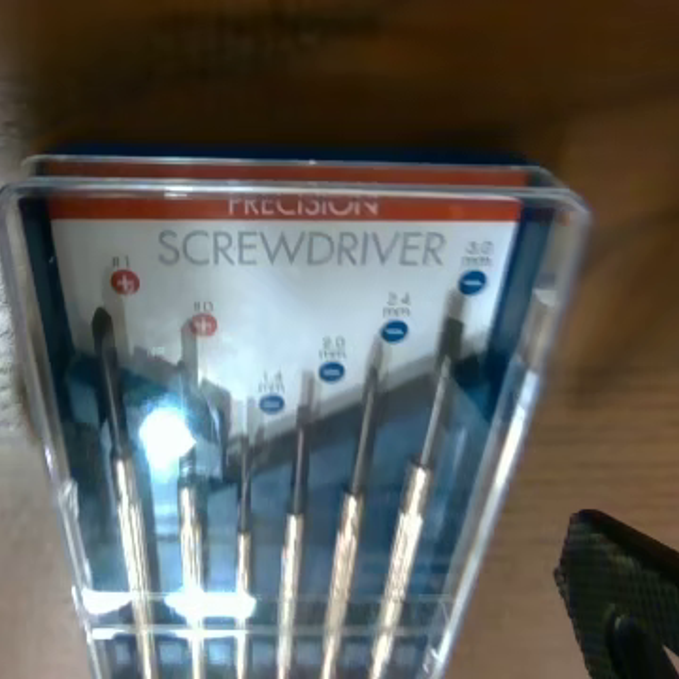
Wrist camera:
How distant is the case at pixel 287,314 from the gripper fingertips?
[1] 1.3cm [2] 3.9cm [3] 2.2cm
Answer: 2
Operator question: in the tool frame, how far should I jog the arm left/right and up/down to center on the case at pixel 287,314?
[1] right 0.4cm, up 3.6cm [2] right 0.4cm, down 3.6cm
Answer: 1
